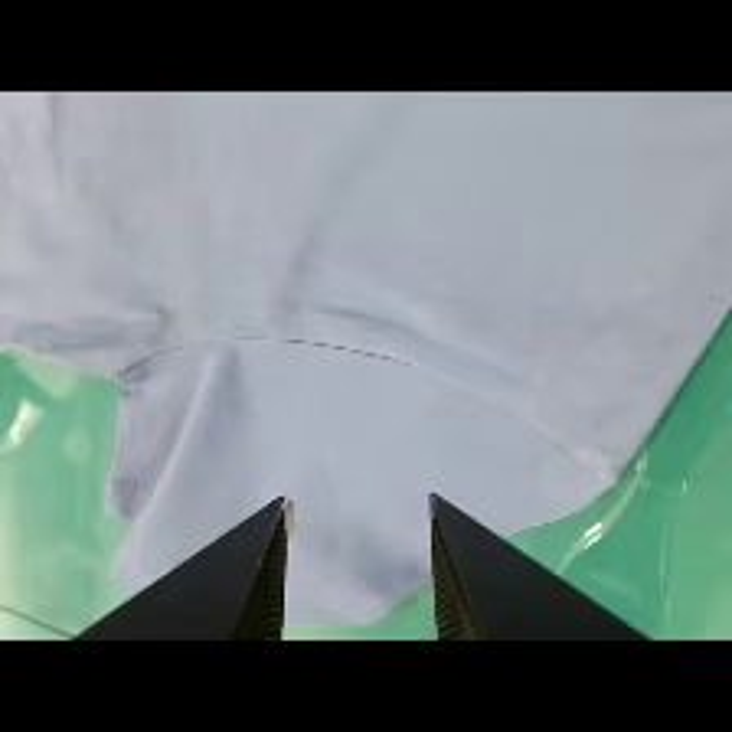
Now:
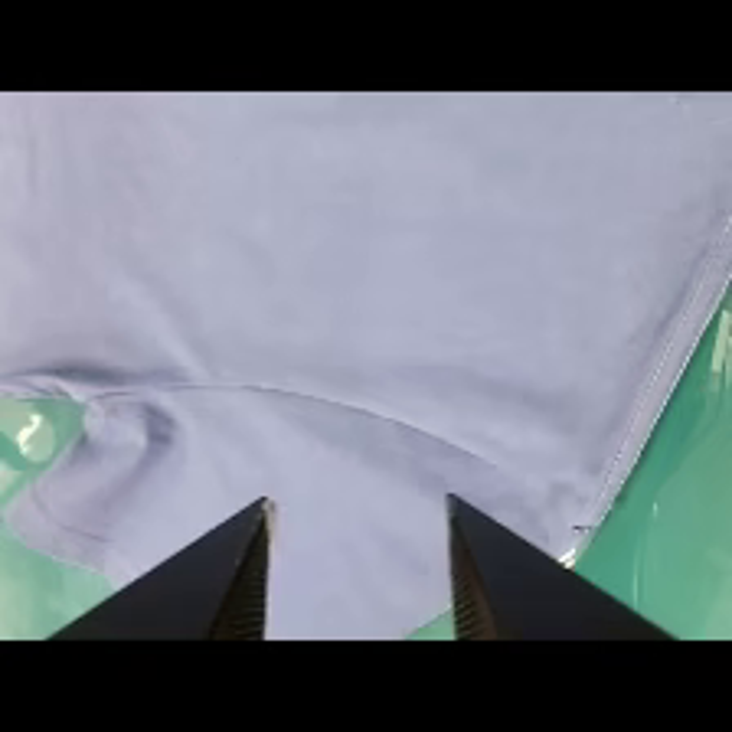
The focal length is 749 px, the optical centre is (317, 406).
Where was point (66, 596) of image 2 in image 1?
[99, 568]
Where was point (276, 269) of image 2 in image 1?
[325, 264]
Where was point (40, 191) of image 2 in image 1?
[91, 171]
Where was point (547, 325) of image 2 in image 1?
[598, 337]
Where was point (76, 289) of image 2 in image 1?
[123, 270]
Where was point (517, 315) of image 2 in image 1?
[569, 325]
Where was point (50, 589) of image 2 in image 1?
[83, 561]
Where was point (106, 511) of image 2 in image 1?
[142, 490]
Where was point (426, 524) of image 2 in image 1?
hidden
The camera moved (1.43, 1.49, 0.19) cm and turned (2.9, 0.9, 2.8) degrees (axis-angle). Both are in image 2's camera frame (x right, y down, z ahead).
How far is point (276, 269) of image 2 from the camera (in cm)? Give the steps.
In image 1: (325, 264)
Lens distortion: small
Without the rotation = (325, 264) rotated by (-2.9, -0.9, -2.8) degrees = (307, 303)
Disparity in y = 303 − 269 = 34 px
Pixels from centre = 303 − 406 = -103 px
Depth = (focal length × move down − pixels from centre × move ahead) / disparity = (749 × 1.49 − (-103) × 0.19) / 34 = (1116.01 − (-19.57)) / 34 = 1135.58 / 34 = 33.4 cm
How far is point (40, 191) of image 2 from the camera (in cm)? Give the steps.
In image 1: (91, 171)
Lens distortion: small
Without the rotation = (91, 171) rotated by (-2.9, -0.9, -2.8) degrees = (71, 222)
Disparity in x = 71 − 40 = 31 px
Pixels from centre = 71 − 317 = -246 px
Depth = (focal length × move right − pixels from centre × move ahead) / disparity = (749 × 1.43 − (-246) × 0.19) / 31 = (1071.07 − (-46.74)) / 31 = 1117.81 / 31 = 36.1 cm
